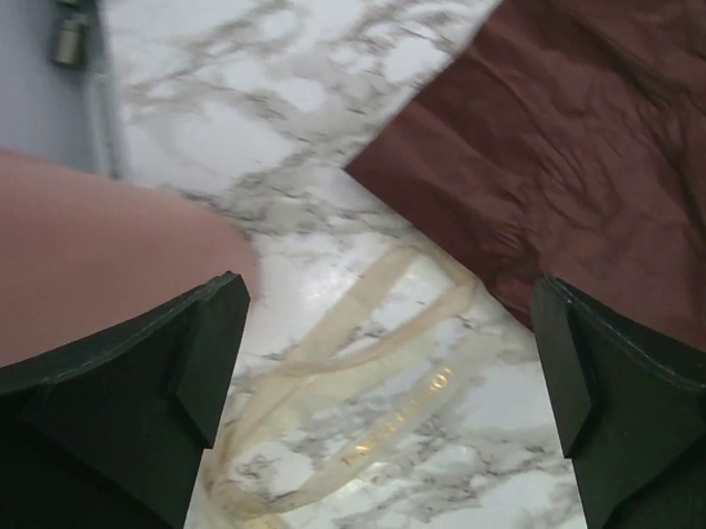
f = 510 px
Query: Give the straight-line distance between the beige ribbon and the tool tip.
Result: It's 303 mm.
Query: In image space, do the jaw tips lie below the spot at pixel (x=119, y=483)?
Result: No.
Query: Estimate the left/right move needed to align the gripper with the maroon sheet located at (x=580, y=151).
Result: That's 156 mm to the right.
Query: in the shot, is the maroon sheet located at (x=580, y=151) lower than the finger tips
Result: No.
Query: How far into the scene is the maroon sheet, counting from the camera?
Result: Maybe 444 mm.
